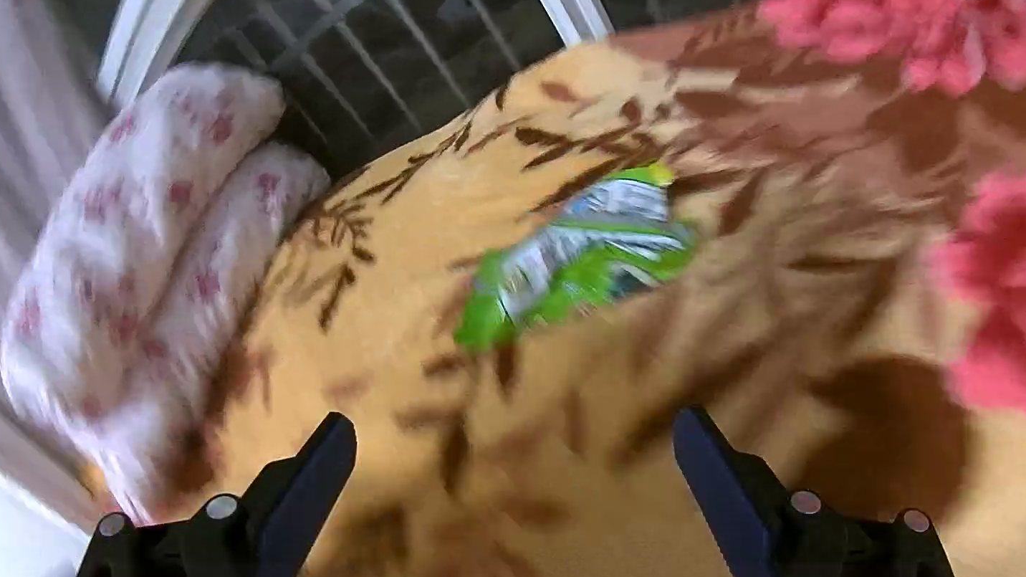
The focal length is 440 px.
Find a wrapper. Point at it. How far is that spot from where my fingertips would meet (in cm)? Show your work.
Where the fingertips would meet: pixel (518, 419), depth ≈ 12.9 cm
Wrapper: pixel (576, 260), depth ≈ 22.0 cm
Ahead = object depth − fingertip depth = 22.0 − 12.9 = 9.1 cm
Right of the fingertips ≈ 3.0 cm
Down from the fingertips ≈ -5.5 cm
Total distance = √(ahead² + right² + down²) = √(9.1² + 3.0² + (-5.5)²) = 11.0 cm
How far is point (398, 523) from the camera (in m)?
0.21
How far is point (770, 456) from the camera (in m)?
0.15
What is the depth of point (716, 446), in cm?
8.7
